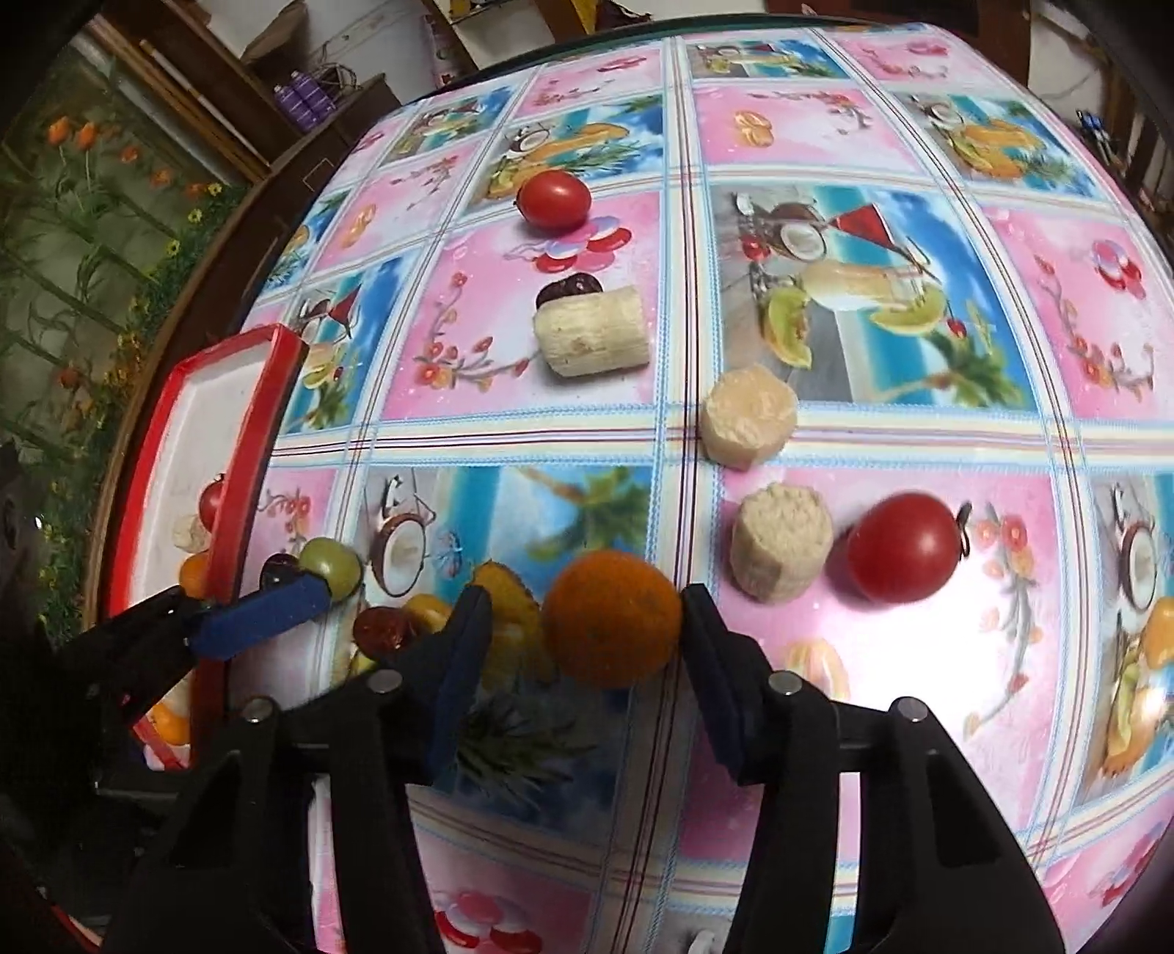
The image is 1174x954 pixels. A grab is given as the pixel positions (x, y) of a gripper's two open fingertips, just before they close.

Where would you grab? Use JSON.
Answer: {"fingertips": [[496, 238], [628, 195]]}

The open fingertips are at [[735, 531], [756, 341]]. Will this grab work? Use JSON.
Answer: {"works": false, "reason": "blocked"}

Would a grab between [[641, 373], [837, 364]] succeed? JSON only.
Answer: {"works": false, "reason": "slips"}

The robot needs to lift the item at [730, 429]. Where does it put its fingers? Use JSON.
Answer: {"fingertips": [[669, 429], [828, 431]]}

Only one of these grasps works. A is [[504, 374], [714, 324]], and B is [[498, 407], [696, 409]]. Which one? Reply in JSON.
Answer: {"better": "A", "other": "slips"}

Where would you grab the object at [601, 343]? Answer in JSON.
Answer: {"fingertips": [[534, 386], [672, 310]]}

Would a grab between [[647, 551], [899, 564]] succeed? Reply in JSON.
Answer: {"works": true}

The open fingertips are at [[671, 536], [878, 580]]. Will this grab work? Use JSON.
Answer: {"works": true}

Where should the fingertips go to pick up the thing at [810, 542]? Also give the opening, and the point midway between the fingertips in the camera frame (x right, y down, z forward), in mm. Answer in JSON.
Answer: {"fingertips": [[699, 516], [851, 583]], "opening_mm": 48, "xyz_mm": [53, 18, 115]}

